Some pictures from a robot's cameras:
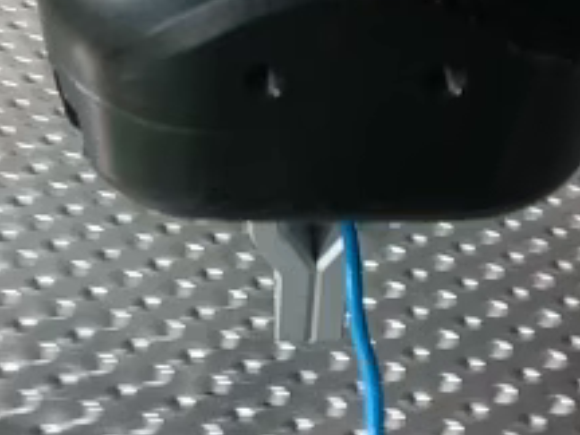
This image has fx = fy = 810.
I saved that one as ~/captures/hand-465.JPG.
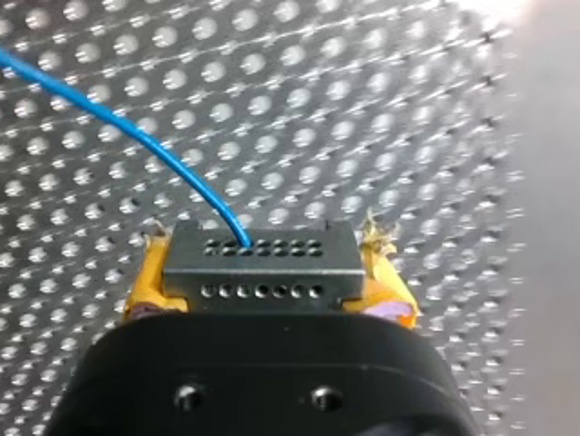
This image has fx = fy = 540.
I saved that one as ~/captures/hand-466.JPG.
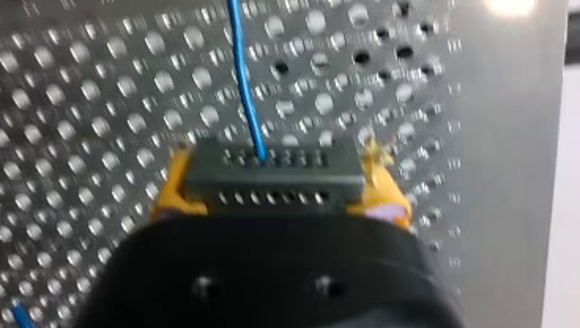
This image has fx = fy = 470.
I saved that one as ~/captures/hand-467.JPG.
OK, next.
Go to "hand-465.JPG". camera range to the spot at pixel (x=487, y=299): 32 centimeters
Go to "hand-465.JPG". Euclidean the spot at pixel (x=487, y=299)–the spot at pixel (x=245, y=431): 11 centimeters
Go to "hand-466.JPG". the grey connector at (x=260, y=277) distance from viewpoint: 12 centimeters
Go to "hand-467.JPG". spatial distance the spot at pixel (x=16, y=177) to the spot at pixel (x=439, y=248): 26 centimeters
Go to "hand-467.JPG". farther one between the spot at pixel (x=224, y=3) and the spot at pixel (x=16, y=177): The spot at pixel (x=16, y=177)
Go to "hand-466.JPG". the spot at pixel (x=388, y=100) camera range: 30 centimeters
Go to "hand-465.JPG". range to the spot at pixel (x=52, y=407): 26 centimeters
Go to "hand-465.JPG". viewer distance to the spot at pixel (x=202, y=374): 28 centimeters
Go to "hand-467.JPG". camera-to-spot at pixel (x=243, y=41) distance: 26 centimeters
